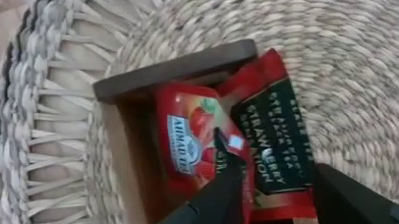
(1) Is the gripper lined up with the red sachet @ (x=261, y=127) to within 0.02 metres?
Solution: yep
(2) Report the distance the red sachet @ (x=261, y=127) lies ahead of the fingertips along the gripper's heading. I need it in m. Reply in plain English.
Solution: 0.02 metres from the fingertips.
